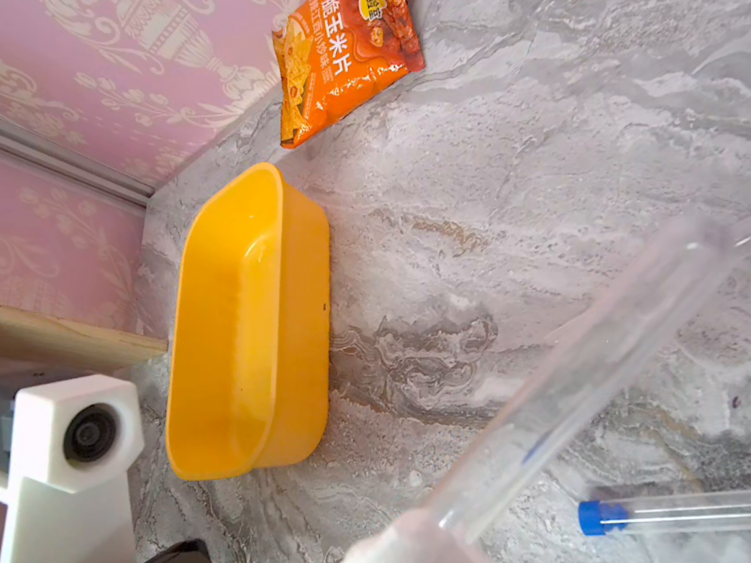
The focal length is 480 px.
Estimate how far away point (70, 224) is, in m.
0.730
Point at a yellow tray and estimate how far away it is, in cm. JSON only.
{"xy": [251, 333], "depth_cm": 49.1}
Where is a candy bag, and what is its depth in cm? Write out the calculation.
Position in the image: (347, 46)
Edge pixels: (308, 0), (368, 98)
Size in the image = √((368 - 308)² + (98 - 0)²) = 115 px
Actual size ≈ 10.4 cm
Depth = focal length · actual size / size in the image = 480 · 10.4 / 115 = 43.4 cm
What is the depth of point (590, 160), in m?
0.285
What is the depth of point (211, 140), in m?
0.689
